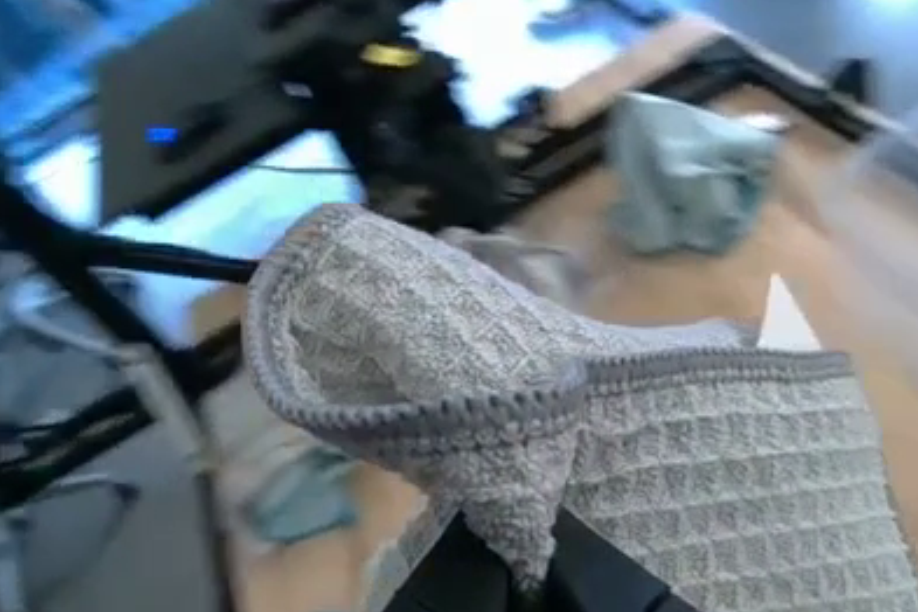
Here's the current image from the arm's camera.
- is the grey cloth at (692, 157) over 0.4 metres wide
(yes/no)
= no
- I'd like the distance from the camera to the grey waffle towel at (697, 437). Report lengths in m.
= 0.132
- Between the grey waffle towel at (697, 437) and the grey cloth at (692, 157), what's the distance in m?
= 0.647
